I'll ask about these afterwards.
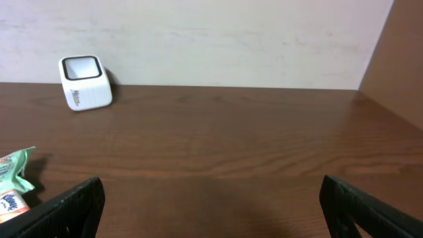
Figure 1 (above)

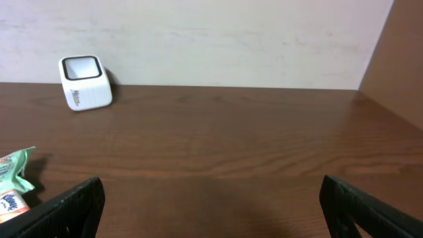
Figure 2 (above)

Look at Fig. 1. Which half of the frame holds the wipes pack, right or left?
Left.
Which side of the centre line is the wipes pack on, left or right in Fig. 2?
Left.
